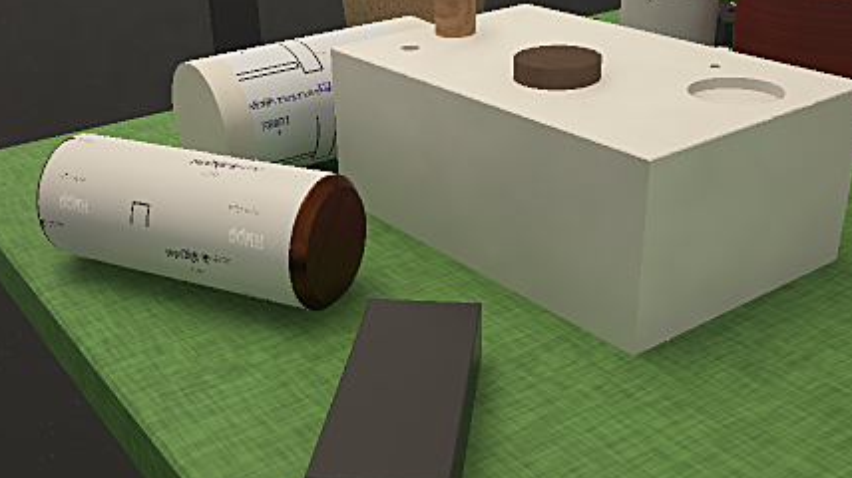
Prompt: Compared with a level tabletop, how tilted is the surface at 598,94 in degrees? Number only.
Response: 2

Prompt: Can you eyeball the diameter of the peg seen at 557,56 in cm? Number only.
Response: 3.4

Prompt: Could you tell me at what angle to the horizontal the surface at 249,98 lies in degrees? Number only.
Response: 56

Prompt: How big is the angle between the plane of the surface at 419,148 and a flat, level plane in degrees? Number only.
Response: 90

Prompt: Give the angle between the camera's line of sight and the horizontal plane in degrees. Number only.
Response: 25

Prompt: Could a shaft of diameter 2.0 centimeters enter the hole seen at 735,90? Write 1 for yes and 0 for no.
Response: 1

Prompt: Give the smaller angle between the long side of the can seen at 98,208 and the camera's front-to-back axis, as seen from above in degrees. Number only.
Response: 63

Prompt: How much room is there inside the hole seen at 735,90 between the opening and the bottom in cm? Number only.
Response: 0.5

